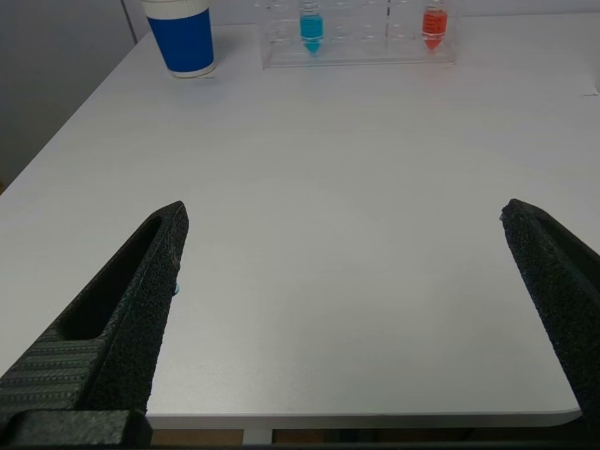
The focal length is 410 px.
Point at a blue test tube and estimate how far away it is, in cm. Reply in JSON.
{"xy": [308, 27], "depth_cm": 49.5}
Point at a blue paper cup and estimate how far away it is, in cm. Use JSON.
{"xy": [189, 29], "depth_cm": 45.9}
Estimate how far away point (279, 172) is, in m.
0.348
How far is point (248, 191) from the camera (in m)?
0.332
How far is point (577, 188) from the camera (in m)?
0.317
